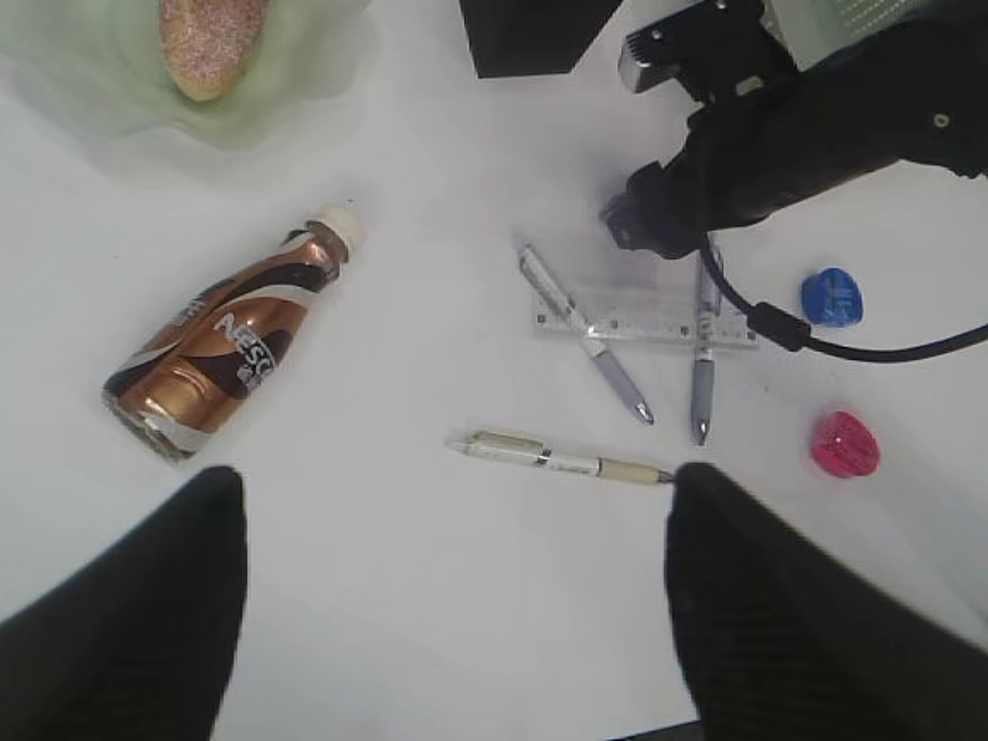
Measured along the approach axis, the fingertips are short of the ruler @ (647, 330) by 41 centimeters.
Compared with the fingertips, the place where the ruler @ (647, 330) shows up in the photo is higher.
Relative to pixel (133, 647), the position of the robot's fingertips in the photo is higher.
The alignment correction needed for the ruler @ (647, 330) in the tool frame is 13 centimeters to the right and 14 centimeters down.
